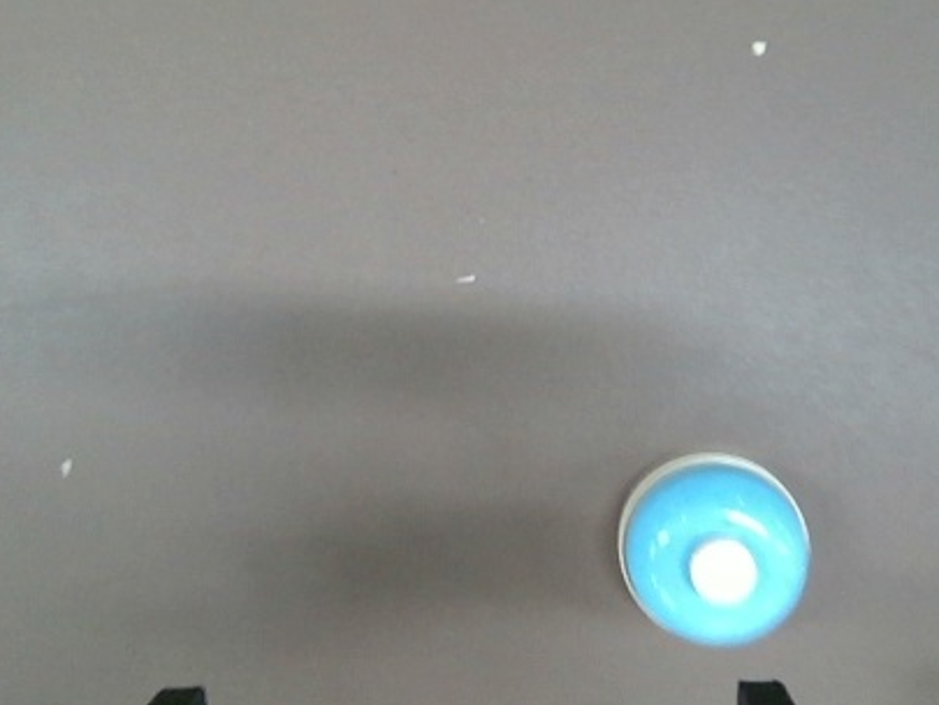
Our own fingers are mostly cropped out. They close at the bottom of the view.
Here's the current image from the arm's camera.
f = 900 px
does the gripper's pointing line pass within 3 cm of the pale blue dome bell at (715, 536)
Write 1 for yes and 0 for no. 0
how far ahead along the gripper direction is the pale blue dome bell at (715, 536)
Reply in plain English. The approach-axis offset between the TCP and the pale blue dome bell at (715, 536) is 11.8 cm.
